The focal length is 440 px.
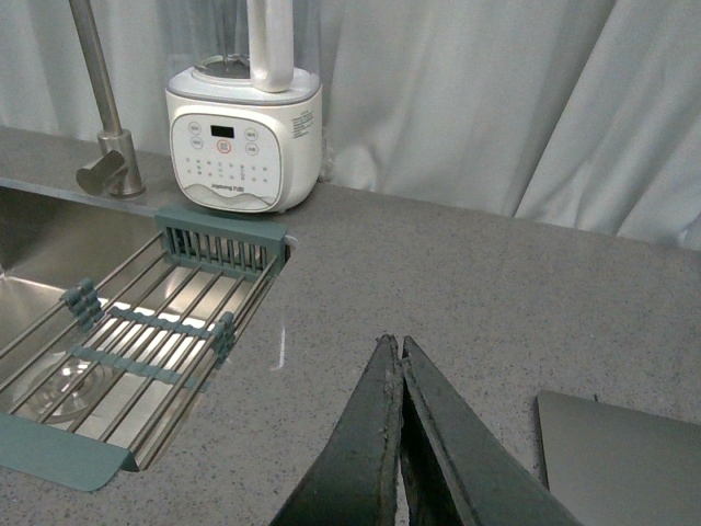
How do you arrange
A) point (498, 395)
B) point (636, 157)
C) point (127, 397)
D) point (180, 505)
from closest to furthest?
1. point (180, 505)
2. point (498, 395)
3. point (127, 397)
4. point (636, 157)

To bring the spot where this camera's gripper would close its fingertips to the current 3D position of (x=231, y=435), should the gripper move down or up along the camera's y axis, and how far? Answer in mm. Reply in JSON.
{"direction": "down", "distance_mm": 119}

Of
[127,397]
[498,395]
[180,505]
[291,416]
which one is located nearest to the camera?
[180,505]

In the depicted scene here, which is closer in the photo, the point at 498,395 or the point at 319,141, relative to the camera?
the point at 498,395

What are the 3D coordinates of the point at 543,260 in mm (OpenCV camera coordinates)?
(274, -13, 617)

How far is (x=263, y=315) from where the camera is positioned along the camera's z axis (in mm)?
484

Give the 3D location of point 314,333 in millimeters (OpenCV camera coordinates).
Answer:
(-37, 68, 465)

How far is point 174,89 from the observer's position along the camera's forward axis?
21.97 inches

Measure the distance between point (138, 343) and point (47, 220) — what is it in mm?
354

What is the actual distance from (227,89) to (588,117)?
1.600 feet

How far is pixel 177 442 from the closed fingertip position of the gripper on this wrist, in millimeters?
315

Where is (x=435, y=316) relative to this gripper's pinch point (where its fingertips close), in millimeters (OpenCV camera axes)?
(88, 35, 401)

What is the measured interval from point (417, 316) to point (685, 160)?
1.444ft

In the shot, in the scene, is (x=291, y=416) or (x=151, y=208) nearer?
(x=291, y=416)

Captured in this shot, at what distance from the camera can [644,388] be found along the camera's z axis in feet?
1.428

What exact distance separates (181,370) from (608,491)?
44.0 cm

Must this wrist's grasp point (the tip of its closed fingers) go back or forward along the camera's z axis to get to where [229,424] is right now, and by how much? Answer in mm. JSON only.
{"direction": "forward", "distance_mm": 266}

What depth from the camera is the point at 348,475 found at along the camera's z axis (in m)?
0.061

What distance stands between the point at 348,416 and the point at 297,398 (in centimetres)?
34.0

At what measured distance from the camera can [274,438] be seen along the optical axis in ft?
1.182

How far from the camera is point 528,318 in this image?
0.511 meters

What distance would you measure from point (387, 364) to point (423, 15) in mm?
627

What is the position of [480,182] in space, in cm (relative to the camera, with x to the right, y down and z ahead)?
(20.6, -13.8, 68.9)

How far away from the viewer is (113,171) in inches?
24.91

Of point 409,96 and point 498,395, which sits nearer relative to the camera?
point 498,395

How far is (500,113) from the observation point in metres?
0.623

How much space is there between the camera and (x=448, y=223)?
0.685m
